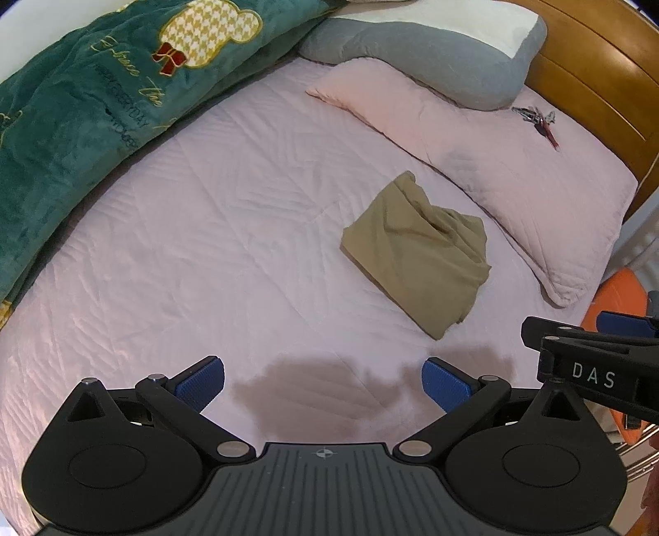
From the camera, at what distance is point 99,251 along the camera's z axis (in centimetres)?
45.3

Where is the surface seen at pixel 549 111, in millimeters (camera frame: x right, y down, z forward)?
(511, -393, 499)

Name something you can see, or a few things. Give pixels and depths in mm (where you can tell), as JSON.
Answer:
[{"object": "olive-tan garment", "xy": [418, 258], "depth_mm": 403}, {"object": "green plush blanket", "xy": [78, 111]}, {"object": "pink quilted bed", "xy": [206, 231], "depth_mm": 464}, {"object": "pink pillow", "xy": [486, 173], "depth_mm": 472}, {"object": "wooden headboard", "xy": [597, 70]}, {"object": "grey pillow", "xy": [424, 54], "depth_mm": 507}]

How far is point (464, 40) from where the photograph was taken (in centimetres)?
45.5

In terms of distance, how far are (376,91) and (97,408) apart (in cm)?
68.5

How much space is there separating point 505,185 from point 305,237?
35.6 centimetres

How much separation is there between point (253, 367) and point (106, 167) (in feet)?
1.585

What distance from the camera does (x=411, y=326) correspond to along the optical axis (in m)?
0.396

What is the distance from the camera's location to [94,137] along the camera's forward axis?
1.322 ft

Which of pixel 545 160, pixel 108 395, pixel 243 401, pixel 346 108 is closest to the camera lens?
pixel 108 395

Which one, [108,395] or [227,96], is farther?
[227,96]

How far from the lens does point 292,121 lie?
0.585 metres

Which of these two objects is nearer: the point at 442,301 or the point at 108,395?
the point at 108,395

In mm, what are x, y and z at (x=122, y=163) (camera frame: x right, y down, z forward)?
(-471, -267, 549)

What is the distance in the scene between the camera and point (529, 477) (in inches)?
1.70

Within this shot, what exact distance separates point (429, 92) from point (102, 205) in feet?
2.356

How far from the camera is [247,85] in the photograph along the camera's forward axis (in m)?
0.659

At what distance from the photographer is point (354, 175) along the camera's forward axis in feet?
1.676
